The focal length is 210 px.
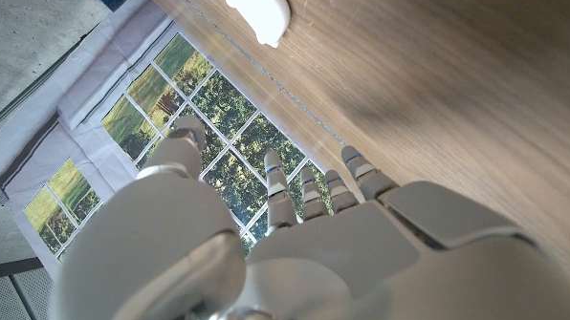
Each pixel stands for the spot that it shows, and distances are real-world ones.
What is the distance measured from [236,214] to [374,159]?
450 mm

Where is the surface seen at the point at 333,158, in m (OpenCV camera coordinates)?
(0.097, -0.003, 0.425)

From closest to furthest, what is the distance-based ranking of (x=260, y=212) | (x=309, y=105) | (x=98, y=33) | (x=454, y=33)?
(x=454, y=33) → (x=309, y=105) → (x=260, y=212) → (x=98, y=33)

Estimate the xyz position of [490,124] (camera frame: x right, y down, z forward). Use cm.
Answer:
(10.8, -1.7, 11.2)

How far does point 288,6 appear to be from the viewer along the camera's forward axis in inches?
6.60

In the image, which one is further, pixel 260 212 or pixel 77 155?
pixel 77 155

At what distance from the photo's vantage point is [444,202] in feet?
0.211

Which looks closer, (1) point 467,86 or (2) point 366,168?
(1) point 467,86

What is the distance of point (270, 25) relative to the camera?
0.173 m

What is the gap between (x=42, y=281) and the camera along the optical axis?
120.1 centimetres

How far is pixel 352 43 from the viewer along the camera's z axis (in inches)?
5.83

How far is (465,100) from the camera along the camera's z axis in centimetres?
11.3

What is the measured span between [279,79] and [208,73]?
1.486 feet

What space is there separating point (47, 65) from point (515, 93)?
1288 millimetres

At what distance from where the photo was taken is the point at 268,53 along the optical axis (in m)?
0.283

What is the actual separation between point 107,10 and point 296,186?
3.302ft

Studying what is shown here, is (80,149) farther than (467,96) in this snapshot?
Yes

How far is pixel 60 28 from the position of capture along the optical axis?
809 mm

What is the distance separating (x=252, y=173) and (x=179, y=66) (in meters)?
0.419

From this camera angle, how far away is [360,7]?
0.122 m

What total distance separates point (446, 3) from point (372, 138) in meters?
0.147

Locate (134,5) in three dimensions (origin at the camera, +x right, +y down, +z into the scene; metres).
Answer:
(-0.549, -0.518, 0.798)

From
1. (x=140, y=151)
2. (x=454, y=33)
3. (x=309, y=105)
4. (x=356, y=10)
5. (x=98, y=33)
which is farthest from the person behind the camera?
(x=98, y=33)
